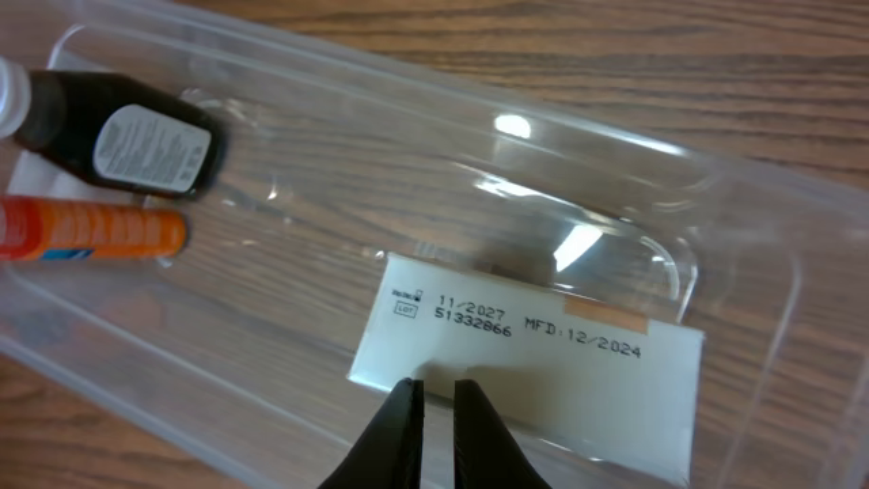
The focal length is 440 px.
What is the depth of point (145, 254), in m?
0.24
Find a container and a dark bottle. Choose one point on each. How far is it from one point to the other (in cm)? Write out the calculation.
Container: at (761, 177), depth ≈ 19.1 cm
Dark bottle: at (122, 135), depth ≈ 19.1 cm
Gap in the image plane ≈ 27.9 cm
Depth gap = 19.1 - 19.1 = 0.0 cm
Distance = √(gap in the image plane² + depth gap²) = √(27.9² + 0.0²) = 27.9 cm
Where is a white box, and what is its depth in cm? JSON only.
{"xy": [543, 361], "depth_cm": 9.4}
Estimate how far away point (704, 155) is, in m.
0.20
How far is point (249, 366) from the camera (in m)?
0.25
